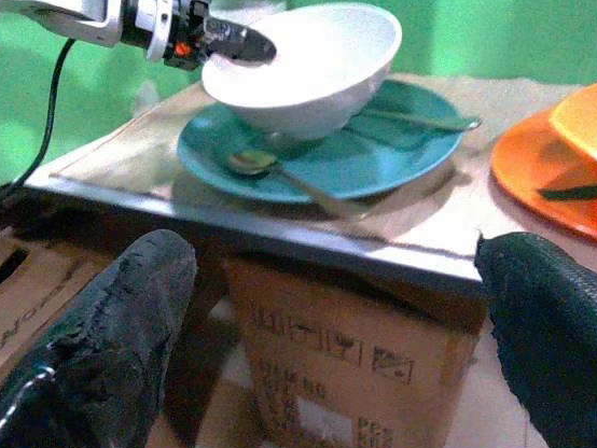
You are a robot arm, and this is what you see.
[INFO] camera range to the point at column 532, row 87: 47.7 centimeters
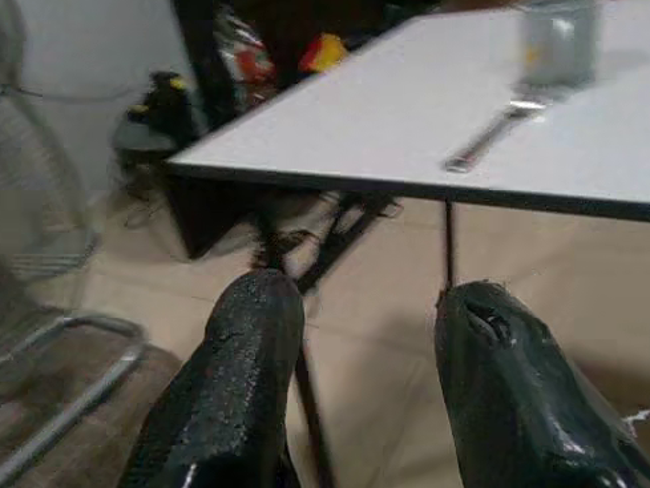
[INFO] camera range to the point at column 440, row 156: 48.2 centimeters
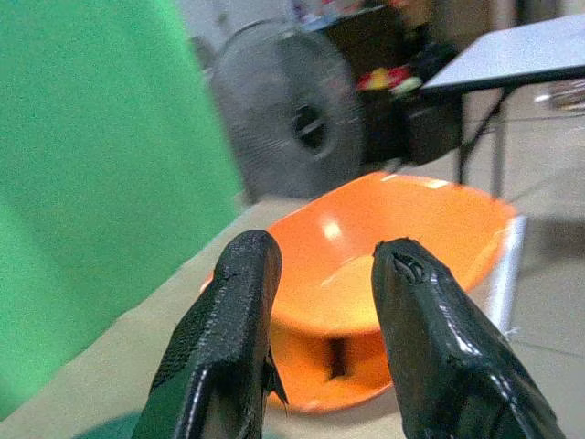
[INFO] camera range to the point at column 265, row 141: 71.2 centimeters
